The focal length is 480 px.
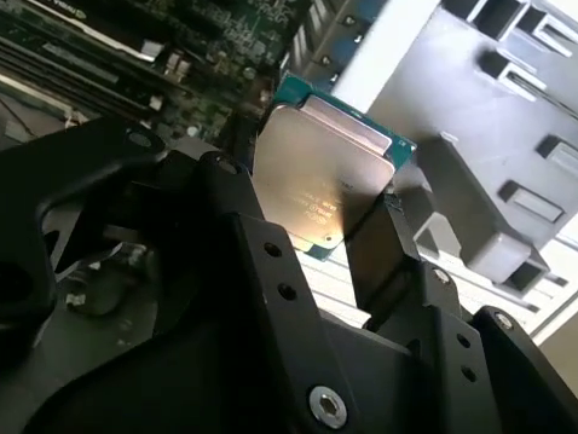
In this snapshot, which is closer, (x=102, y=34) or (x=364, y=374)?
(x=364, y=374)

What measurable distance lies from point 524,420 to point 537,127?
0.331 metres

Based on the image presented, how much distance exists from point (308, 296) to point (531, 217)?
0.389 meters

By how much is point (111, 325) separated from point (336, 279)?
0.203 meters

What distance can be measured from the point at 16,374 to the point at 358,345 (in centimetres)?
5.3

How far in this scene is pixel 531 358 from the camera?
0.337 feet

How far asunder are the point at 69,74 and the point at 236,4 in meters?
0.125

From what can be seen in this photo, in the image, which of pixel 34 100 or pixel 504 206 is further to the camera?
pixel 504 206

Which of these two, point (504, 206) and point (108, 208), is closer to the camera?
point (108, 208)

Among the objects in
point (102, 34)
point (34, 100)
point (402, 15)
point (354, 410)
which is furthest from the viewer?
point (34, 100)

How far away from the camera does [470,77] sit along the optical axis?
348mm

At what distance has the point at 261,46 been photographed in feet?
1.041

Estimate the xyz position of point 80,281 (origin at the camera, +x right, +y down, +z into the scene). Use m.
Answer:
(-0.171, 0.052, 0.396)

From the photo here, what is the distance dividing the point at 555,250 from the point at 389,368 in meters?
0.431

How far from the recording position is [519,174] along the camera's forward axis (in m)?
0.393

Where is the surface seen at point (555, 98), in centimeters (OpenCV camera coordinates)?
(20.4, -9.1, 35.6)

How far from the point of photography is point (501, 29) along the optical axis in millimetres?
295

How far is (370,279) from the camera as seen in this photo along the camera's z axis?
0.140 m

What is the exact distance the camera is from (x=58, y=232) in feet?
0.281

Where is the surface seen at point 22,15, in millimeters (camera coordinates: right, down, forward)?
(-174, -132, 305)

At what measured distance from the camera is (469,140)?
1.233ft

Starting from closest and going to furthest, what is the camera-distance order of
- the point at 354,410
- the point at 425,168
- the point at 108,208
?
the point at 354,410
the point at 108,208
the point at 425,168

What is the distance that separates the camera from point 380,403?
3.01 inches
